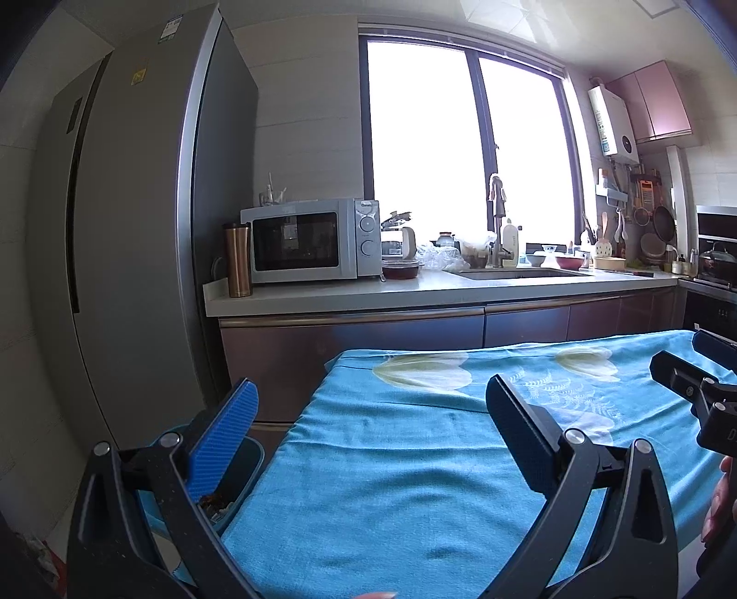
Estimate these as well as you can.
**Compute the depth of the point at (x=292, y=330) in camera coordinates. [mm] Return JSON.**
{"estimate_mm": 695}

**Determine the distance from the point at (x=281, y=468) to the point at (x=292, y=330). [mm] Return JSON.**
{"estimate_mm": 485}

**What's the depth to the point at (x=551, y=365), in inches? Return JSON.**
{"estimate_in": 15.9}

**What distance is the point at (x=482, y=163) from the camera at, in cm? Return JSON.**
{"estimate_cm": 133.6}

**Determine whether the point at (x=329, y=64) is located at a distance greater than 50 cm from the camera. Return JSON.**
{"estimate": true}

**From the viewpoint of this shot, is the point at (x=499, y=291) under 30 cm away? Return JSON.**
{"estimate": false}

